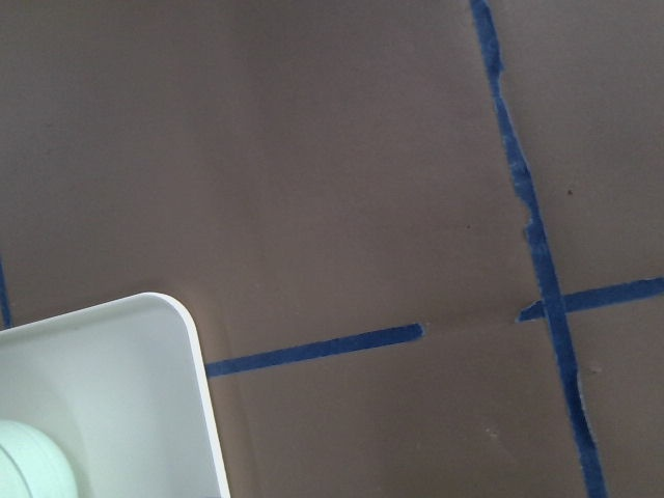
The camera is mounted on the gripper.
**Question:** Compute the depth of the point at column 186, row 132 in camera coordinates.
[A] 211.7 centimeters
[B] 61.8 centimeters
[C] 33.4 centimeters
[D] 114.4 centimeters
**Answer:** C

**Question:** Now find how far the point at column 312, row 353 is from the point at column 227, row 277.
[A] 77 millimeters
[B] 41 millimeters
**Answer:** A

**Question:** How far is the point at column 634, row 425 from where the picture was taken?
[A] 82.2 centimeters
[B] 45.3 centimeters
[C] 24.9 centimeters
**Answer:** C

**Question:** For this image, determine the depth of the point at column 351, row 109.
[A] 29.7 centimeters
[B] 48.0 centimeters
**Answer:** A

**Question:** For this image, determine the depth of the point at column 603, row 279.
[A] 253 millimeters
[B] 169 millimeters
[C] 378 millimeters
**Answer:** A

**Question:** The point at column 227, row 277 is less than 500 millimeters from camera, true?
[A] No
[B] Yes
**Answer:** B

